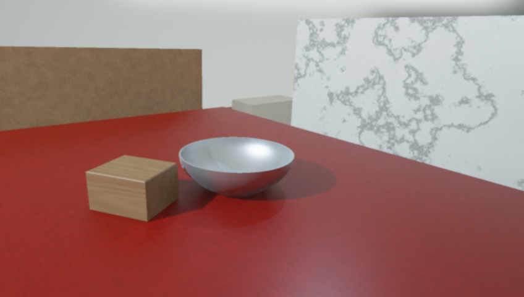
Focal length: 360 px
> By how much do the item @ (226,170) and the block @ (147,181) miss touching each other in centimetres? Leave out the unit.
0.6
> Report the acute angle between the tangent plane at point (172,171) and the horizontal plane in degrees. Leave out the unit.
90
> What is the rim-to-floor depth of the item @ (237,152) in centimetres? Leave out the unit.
3.4
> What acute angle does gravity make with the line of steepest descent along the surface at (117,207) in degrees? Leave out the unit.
0
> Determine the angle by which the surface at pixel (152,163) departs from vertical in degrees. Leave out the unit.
90
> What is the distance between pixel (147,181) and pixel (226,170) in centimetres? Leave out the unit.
13.5
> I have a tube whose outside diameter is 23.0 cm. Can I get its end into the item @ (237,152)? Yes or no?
No
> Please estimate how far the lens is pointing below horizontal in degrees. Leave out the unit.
17
